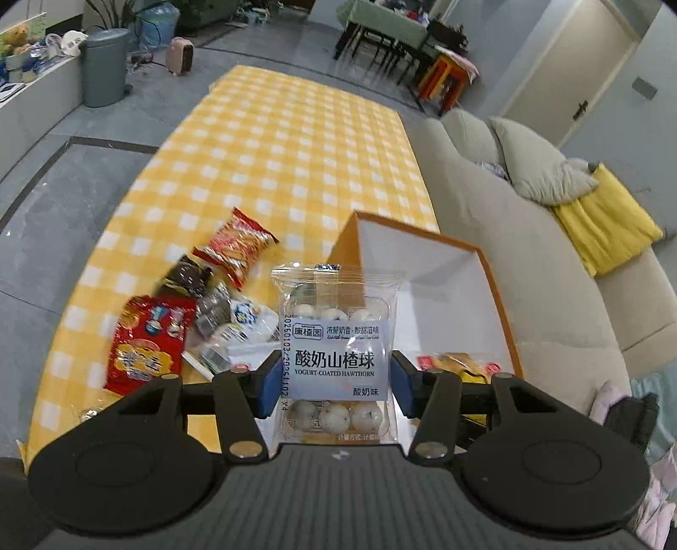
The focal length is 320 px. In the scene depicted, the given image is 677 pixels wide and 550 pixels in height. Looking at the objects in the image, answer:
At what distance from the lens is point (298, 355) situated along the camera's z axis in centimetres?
13.4

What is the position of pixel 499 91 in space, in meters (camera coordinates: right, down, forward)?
(1.358, -1.625, 2.078)

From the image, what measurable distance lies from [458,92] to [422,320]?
279.3 centimetres

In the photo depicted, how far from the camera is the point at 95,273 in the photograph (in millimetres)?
325

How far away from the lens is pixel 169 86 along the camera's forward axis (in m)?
1.38

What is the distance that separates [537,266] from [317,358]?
84.8cm

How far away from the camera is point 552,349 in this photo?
600 mm

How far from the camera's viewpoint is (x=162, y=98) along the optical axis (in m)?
1.28

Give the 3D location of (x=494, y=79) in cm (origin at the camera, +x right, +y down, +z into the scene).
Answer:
(133.8, -175.1, 207.3)

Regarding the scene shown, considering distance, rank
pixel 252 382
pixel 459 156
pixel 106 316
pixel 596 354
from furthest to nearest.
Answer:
pixel 459 156 > pixel 596 354 > pixel 106 316 > pixel 252 382

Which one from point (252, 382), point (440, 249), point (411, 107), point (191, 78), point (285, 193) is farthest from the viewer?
point (411, 107)

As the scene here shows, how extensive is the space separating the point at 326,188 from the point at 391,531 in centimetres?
59.2

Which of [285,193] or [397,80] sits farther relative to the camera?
[397,80]

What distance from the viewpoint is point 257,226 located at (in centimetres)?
42.3

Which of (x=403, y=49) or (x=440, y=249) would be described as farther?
(x=403, y=49)

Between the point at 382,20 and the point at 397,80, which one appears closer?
the point at 382,20

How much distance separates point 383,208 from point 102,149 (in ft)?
3.95

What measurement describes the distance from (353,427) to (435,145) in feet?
3.89

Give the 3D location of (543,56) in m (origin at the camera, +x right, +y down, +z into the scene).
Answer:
(1.707, -1.887, 1.705)

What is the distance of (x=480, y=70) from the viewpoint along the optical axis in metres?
2.26

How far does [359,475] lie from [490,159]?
1.29 meters

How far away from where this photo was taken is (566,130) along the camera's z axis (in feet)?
7.29

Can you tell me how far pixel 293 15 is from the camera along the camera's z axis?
145.79 inches
